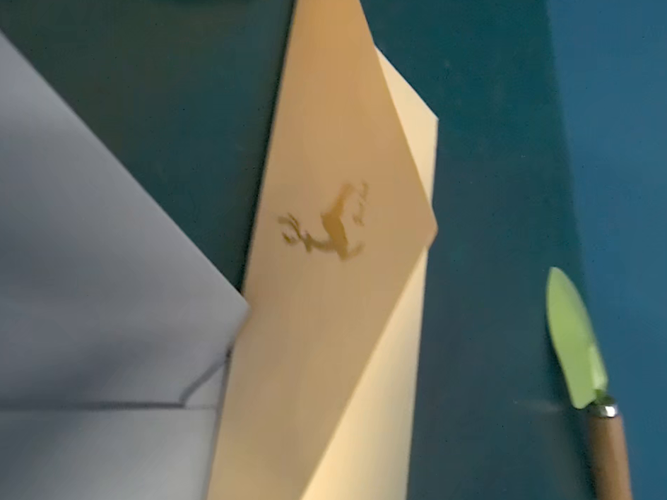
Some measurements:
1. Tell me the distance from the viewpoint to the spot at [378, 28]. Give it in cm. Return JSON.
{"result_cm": 24.1}
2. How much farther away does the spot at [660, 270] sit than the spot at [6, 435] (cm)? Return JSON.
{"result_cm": 36.8}
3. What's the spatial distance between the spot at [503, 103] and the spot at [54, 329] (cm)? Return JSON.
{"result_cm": 31.8}
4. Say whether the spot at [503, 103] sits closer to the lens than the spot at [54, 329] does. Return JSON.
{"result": false}
